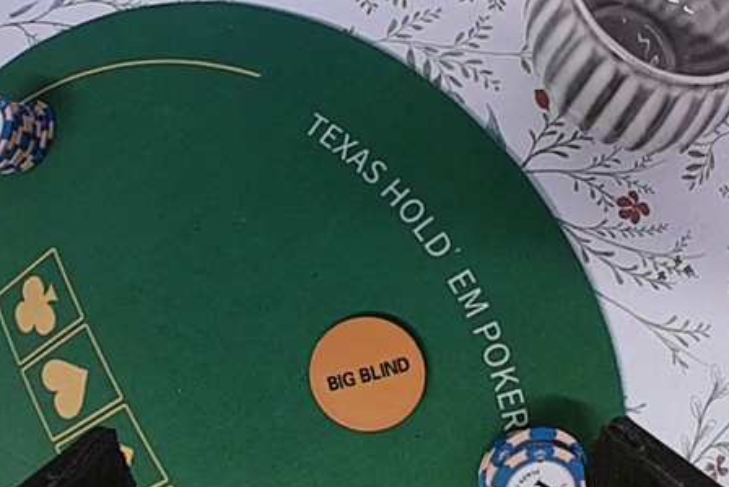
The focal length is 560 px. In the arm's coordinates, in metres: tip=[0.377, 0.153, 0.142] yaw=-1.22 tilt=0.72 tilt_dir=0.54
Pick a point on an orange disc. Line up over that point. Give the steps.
Orange disc: pixel (366, 364)
Where the gripper would land: (412, 385)
Gap right in the image ≈ -0.019 m
Gap up in the image ≈ 0.010 m
Image right, in the arm's axes = (cos(yaw), sin(yaw)) = (cos(-1.22), sin(-1.22)) = (0.344, -0.939)
Image up, in the arm's axes = (-sin(yaw), cos(yaw)) = (0.939, 0.344)
Move = gap right * image right + gap up * image up = -0.019 * (0.344, -0.939) + 0.010 * (0.939, 0.344) = (0.003, 0.021) m
New position = tip + move = (0.377, 0.153) + (0.003, 0.021) = (0.380, 0.174) m
Length of the move = sqrt(0.003^2 + 0.021^2) = 0.021 m
Lined up already (within 0.02 m)? 0.021 >= 0.02, so no
